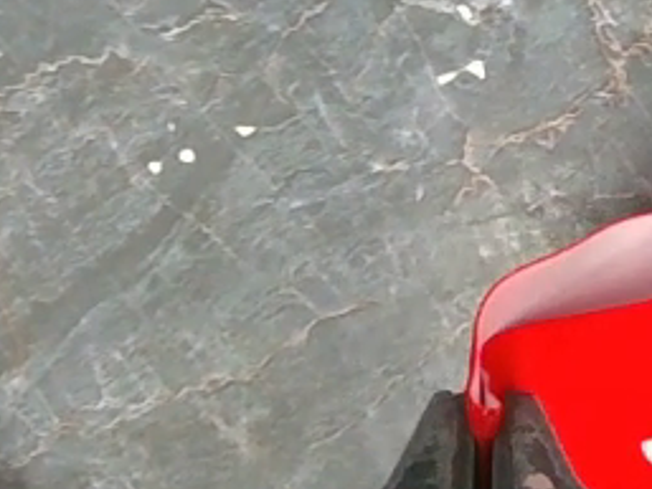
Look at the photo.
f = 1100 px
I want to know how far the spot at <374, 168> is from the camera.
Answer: 20.9 centimetres.
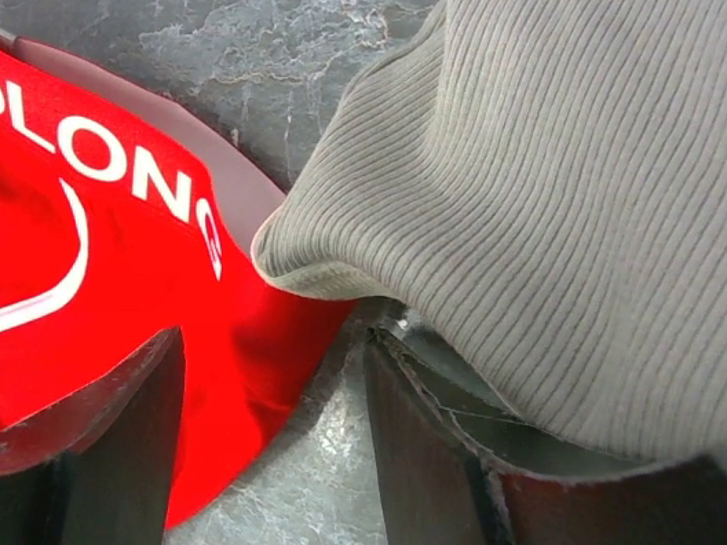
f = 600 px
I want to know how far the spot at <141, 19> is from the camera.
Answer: 20.4 centimetres.
